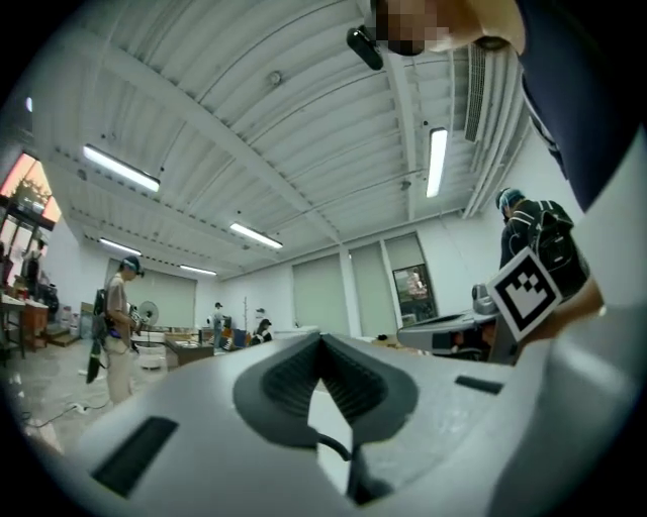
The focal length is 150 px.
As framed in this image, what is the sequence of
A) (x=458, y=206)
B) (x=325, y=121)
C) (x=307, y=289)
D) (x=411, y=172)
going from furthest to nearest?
(x=307, y=289)
(x=458, y=206)
(x=411, y=172)
(x=325, y=121)

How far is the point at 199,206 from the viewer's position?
213.8cm

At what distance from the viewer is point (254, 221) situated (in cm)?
282.6

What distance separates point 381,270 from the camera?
3.310 metres

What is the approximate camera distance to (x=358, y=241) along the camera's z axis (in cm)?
368.4

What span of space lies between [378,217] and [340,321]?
2.516 m

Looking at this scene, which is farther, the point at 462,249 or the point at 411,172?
the point at 462,249

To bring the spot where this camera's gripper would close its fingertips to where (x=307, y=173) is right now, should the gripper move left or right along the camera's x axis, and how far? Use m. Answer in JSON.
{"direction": "left", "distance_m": 0.200}

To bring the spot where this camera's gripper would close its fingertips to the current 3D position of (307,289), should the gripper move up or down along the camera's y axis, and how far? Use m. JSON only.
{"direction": "down", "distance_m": 0.766}

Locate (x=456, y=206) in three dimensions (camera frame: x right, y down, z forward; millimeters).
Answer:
(2816, -1106, 2485)

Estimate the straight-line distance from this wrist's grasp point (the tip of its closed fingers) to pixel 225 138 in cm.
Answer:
193.0

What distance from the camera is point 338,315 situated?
3476 mm

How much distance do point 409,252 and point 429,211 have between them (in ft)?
3.259

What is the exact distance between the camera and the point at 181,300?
364.6cm

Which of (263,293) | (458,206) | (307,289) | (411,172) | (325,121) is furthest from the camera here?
(263,293)

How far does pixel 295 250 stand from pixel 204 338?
4.716 metres

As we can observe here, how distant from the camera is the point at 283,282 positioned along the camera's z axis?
432.1cm

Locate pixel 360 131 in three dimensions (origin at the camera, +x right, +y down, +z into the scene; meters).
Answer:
(0.438, -1.449, 1.405)

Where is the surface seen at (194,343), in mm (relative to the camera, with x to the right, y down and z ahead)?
(-1606, 1074, 1448)

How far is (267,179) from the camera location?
5.623 feet

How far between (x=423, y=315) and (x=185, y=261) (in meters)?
6.297

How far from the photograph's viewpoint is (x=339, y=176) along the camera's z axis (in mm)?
2038

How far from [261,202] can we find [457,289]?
3.961 meters

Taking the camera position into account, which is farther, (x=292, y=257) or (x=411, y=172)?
(x=292, y=257)

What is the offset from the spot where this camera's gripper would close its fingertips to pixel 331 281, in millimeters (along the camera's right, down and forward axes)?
(228, 506, 3707)

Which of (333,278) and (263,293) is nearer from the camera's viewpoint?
(333,278)

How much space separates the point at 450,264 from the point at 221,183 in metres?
4.273
